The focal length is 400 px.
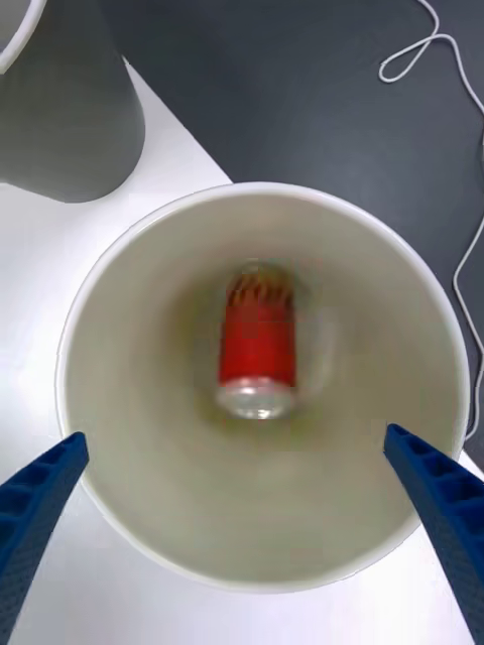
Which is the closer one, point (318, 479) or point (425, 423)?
point (425, 423)

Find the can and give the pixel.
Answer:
[258,348]

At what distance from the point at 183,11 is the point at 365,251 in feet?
4.13

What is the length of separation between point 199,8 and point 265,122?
38.4cm

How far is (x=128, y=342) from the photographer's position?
271 millimetres

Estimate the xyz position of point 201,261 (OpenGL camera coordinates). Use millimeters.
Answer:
(-26, 45, -280)

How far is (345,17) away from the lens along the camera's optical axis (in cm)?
110.3

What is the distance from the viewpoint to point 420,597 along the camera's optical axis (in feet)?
1.42

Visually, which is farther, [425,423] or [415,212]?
[415,212]

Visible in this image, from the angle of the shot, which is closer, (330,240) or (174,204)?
(174,204)

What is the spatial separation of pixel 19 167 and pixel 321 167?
0.94 meters

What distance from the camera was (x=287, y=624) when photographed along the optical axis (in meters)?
0.43

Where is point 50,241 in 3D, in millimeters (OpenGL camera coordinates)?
(-215, 97, -453)

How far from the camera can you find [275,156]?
110.5 centimetres

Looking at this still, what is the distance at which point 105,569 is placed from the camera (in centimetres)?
44.6

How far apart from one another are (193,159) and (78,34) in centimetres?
19.3

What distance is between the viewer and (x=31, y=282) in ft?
1.49

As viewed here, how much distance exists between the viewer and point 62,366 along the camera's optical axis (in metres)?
0.21
